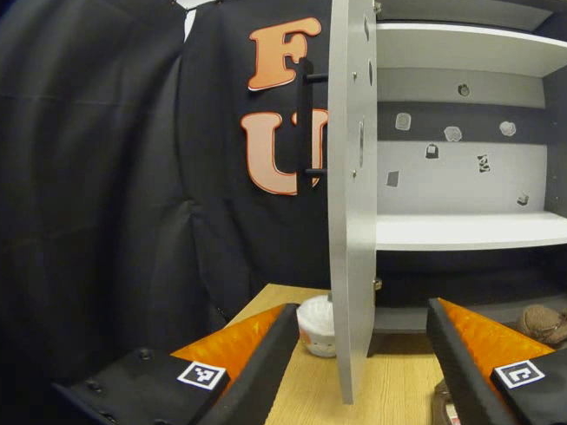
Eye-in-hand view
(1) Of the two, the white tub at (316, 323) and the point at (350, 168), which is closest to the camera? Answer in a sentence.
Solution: Of the white tub at (316, 323) and the point at (350, 168), the shallower in depth is the point at (350, 168).
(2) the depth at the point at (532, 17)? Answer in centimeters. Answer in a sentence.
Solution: Looking through the camera, the point at (532, 17) is about 33 centimeters away.
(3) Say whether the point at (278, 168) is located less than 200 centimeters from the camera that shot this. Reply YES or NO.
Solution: YES.
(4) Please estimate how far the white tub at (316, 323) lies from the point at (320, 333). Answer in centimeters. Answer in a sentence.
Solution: The real-world distance between the white tub at (316, 323) and the point at (320, 333) is approximately 3 centimeters.
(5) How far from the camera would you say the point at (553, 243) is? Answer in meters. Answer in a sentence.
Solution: Along the camera's viewing axis, the point at (553, 243) is 0.34 meters out.
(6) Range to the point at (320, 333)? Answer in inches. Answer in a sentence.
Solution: The camera sees the point at (320, 333) at a depth of 22 inches.
